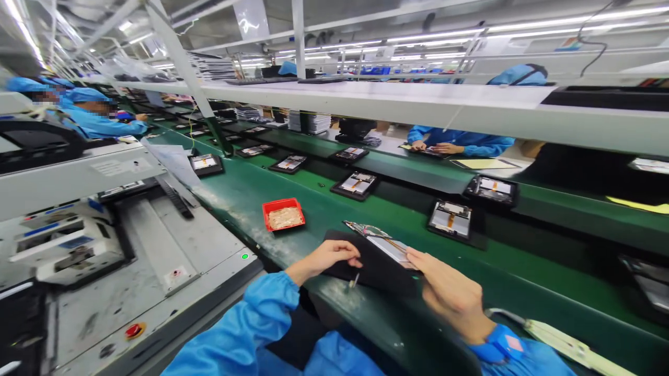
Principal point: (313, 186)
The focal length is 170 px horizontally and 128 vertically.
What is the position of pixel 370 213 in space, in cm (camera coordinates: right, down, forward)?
(20.9, 13.1, 61.3)

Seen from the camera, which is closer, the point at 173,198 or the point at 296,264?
the point at 296,264

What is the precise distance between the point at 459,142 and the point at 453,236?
1030 mm

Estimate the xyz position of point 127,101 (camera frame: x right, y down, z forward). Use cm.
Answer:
(-211.5, -127.5, 187.1)

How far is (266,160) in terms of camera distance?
99.8cm

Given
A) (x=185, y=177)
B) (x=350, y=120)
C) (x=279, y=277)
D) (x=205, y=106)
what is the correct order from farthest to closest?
(x=350, y=120)
(x=205, y=106)
(x=185, y=177)
(x=279, y=277)

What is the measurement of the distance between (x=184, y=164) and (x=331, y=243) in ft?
1.977

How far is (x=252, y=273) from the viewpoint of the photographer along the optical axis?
1.891 feet

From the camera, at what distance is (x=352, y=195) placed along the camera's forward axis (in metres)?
0.707

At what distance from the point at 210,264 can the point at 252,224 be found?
0.636 feet

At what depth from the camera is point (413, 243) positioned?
0.509 metres

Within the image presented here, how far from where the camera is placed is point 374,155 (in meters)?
1.039

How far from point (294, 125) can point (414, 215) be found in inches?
52.86

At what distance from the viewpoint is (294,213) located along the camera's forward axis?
611 mm

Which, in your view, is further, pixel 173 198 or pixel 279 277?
pixel 173 198

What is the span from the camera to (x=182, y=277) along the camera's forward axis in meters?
0.467

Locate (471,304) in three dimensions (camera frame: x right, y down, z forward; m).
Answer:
(0.206, 0.203, 0.215)

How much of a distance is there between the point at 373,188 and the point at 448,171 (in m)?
0.474

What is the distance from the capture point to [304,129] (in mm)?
1418

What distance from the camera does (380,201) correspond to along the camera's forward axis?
67.6cm

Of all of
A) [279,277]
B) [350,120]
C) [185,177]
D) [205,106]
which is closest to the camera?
[279,277]

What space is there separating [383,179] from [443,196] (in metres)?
0.257
